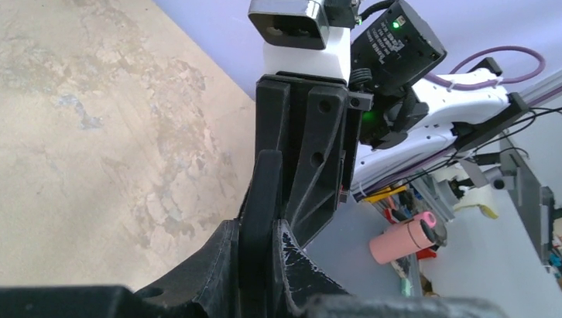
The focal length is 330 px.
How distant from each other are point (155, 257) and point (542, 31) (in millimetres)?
755

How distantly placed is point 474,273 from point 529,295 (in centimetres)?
41.3

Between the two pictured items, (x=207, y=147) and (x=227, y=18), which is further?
(x=227, y=18)

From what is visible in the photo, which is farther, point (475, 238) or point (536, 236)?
point (475, 238)

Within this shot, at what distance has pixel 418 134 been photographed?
507 mm

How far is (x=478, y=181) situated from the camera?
858mm

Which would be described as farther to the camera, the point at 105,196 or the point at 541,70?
the point at 541,70

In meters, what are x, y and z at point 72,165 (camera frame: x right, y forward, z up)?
(-0.239, 0.373, -0.007)

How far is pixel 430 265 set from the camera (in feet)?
10.12

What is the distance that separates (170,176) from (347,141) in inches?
12.24

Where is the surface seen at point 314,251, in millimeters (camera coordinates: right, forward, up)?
(63, 625, -174)

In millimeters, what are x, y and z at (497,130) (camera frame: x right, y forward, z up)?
(305, 474, 40)

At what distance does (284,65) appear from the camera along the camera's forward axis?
0.22m

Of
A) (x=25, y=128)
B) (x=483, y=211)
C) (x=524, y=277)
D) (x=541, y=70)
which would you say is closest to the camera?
(x=25, y=128)

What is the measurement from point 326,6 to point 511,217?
10.924ft

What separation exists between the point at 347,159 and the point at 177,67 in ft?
1.54

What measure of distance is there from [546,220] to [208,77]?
2.327 ft

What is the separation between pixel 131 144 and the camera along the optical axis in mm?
449

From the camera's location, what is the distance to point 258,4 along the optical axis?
0.620ft

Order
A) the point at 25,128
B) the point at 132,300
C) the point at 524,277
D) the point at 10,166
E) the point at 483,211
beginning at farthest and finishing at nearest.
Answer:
1. the point at 524,277
2. the point at 483,211
3. the point at 25,128
4. the point at 10,166
5. the point at 132,300

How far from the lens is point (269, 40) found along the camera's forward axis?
214mm

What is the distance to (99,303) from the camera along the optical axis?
0.105 ft

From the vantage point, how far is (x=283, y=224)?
13.1 centimetres
